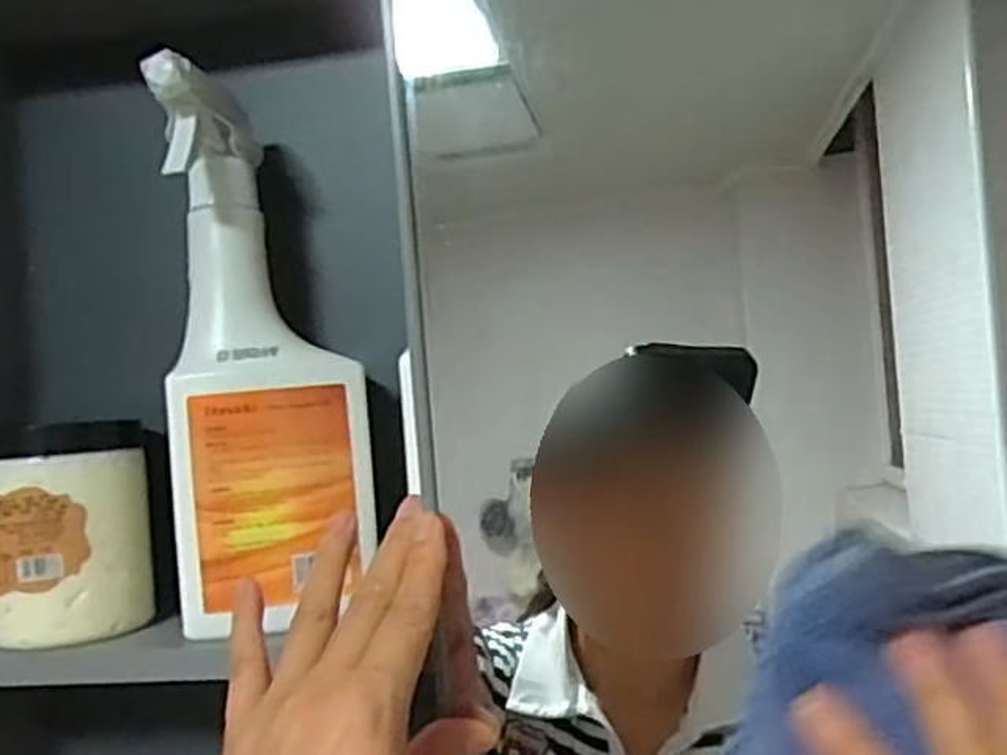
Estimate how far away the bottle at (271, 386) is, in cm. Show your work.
Edges: (182, 55), (223, 639)
Real size ≈ 26.9 cm
Size in the image = sqrt((223 - 182)^2 + (639 - 55)^2) = 585 px
Focal length ≈ 940 px
Depth = focal length * real size / size in the image = 940 * 26.9 / 585 = 43.2 cm
